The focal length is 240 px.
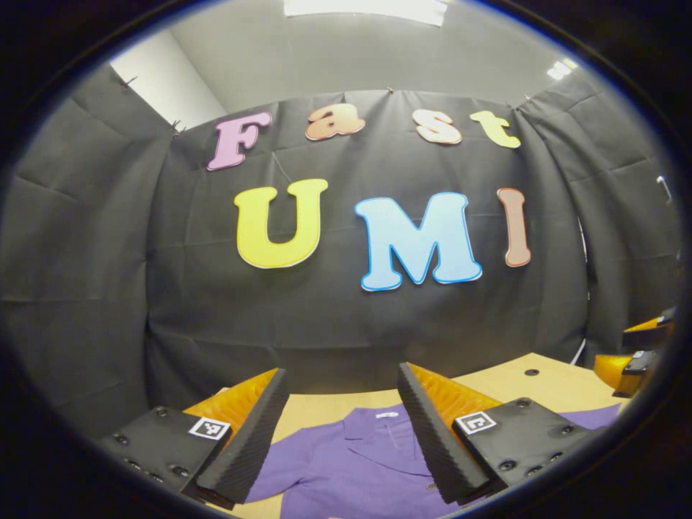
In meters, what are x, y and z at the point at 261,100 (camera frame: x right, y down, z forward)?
(-1.172, -2.578, 2.359)

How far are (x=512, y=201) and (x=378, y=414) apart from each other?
3.159ft

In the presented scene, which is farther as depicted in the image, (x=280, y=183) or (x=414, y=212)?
(x=280, y=183)

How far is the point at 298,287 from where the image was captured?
0.747m

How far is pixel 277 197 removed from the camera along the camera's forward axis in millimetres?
855

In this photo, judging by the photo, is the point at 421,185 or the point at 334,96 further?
the point at 334,96

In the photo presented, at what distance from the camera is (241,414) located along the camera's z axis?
77 millimetres

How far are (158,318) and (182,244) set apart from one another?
0.413m

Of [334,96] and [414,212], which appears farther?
[334,96]

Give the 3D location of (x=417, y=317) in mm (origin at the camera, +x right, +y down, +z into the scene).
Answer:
(227, 206, 681)

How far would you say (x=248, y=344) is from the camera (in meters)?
0.723

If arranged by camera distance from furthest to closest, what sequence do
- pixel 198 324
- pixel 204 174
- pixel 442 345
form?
pixel 204 174, pixel 198 324, pixel 442 345

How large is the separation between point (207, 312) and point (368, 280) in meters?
0.632

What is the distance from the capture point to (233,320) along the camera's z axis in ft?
2.447

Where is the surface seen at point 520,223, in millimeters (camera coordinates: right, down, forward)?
(691, -166, 708)

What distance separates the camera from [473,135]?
32.05 inches

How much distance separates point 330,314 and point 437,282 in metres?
0.362

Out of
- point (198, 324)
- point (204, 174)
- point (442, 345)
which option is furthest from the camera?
point (204, 174)

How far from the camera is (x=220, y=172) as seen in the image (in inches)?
36.01

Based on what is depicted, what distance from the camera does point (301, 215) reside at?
81.4cm

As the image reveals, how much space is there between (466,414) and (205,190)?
1183 millimetres

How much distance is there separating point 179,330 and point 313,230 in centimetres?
75.8

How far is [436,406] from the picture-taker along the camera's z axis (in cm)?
8.3
